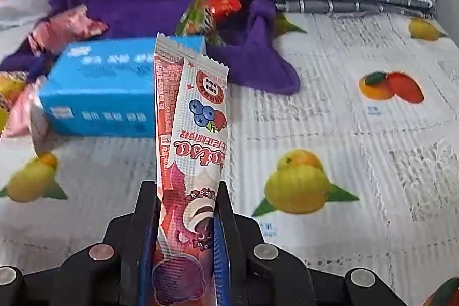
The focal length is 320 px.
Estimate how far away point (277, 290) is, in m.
0.06
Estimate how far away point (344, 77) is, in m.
0.32
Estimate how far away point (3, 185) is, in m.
0.28
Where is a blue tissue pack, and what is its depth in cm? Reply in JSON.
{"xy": [98, 90], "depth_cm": 27.6}
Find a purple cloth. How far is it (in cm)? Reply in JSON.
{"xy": [138, 8], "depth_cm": 49.1}
